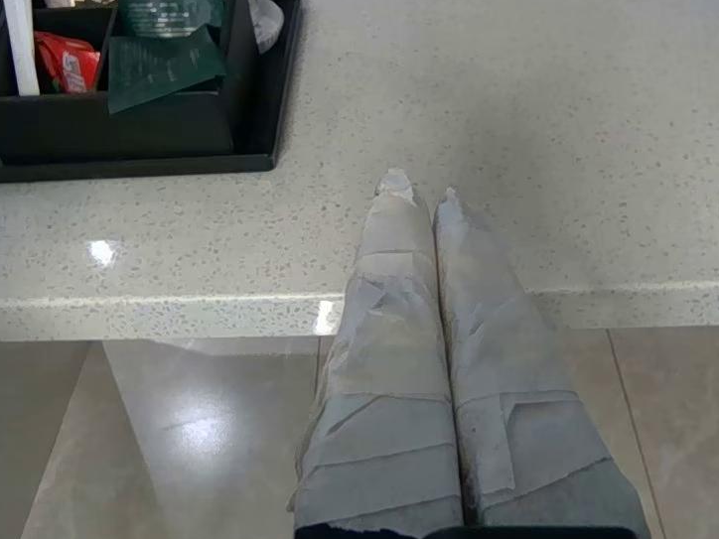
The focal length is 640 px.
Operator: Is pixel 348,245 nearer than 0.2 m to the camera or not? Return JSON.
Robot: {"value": false}
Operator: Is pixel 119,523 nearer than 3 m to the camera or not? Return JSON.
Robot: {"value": true}
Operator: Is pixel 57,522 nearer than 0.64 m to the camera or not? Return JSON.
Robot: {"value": false}
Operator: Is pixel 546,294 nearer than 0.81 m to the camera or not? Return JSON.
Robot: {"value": true}
